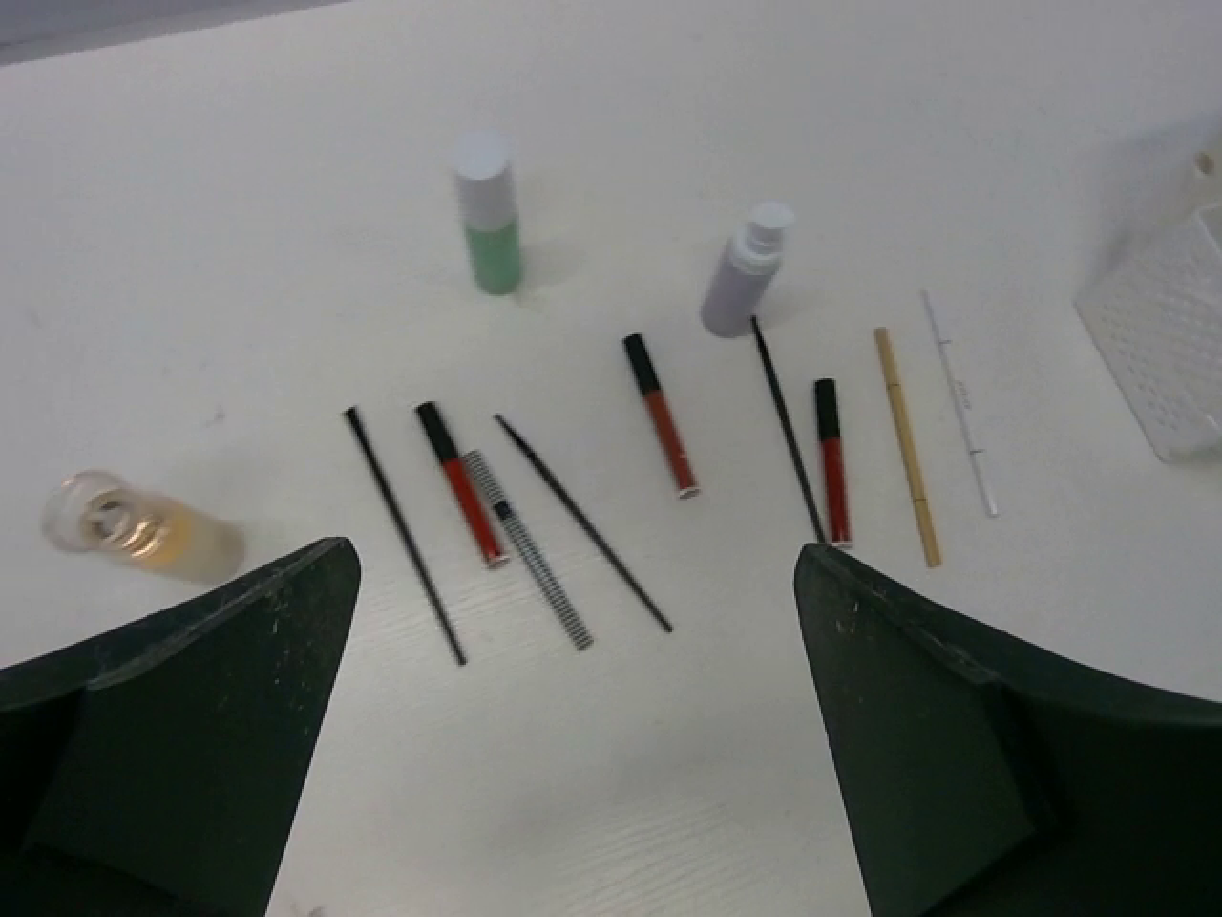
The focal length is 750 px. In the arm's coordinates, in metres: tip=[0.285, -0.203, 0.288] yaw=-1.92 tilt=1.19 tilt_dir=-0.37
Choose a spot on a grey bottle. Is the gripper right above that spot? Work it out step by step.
Grey bottle: at (741, 272)
Spot straight below the gripper: (555, 654)
Gap right in the picture: about 0.093 m
Gap up in the picture: about 0.196 m
Picture right, in the arm's axes = (cos(yaw), sin(yaw)) = (cos(-1.92), sin(-1.92)) = (-0.342, -0.940)
Picture up, in the arm's axes = (-sin(yaw), cos(yaw)) = (0.940, -0.342)
Move = gap right * picture right + gap up * picture up = 0.093 * (-0.342, -0.940) + 0.196 * (0.940, -0.342) = (0.152, -0.154) m
Target = tip + move = (0.285, -0.203) + (0.152, -0.154) = (0.437, -0.357) m
Distance to move = sqrt(0.152^2 + (-0.154)^2) = 0.216 m
Lined up (within 0.02 m)? 0.216 >= 0.02, so no
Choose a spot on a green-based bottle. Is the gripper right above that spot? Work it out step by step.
Green-based bottle: at (493, 220)
Spot straight below the gripper: (555, 654)
Gap right in the picture: about -0.040 m
Gap up in the picture: about 0.216 m
Picture right, in the arm's axes = (cos(yaw), sin(yaw)) = (cos(-1.92), sin(-1.92)) = (-0.342, -0.940)
Picture up, in the arm's axes = (-sin(yaw), cos(yaw)) = (0.940, -0.342)
Move = gap right * picture right + gap up * picture up = -0.040 * (-0.342, -0.940) + 0.216 * (0.940, -0.342) = (0.217, -0.036) m
Target = tip + move = (0.285, -0.203) + (0.217, -0.036) = (0.502, -0.239) m
Distance to move = sqrt(0.217^2 + (-0.036)^2) = 0.220 m
Lined up (within 0.02 m)? 0.220 >= 0.02, so no
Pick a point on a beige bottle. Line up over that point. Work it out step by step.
Beige bottle: at (149, 533)
Spot straight below the gripper: (555, 654)
Gap right in the picture: about -0.180 m
Gap up in the picture: about 0.042 m
Picture right, in the arm's axes = (cos(yaw), sin(yaw)) = (cos(-1.92), sin(-1.92)) = (-0.342, -0.940)
Picture up, in the arm's axes = (-sin(yaw), cos(yaw)) = (0.940, -0.342)
Move = gap right * picture right + gap up * picture up = -0.180 * (-0.342, -0.940) + 0.042 * (0.940, -0.342) = (0.101, 0.155) m
Target = tip + move = (0.285, -0.203) + (0.101, 0.155) = (0.386, -0.048) m
Distance to move = sqrt(0.101^2 + 0.155^2) = 0.185 m
Lined up before moving (within 0.02 m)? 0.185 >= 0.02, so no
